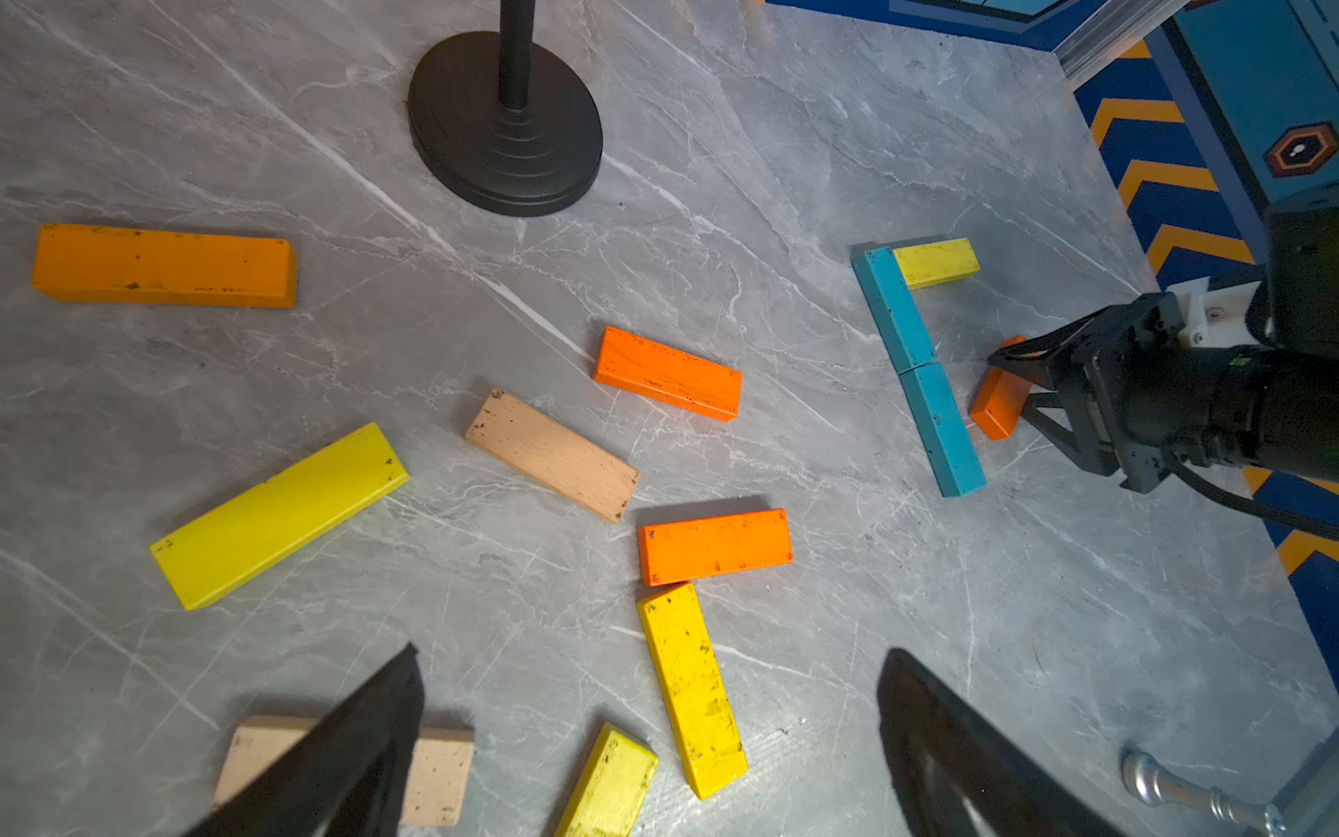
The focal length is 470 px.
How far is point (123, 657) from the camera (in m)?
0.184
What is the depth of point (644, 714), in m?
0.242
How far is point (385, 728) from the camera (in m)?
0.078
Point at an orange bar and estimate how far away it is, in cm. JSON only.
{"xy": [997, 408], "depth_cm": 36.4}
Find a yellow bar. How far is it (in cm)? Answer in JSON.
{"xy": [230, 545], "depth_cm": 19.1}
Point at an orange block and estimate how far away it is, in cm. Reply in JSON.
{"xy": [644, 367], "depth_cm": 27.2}
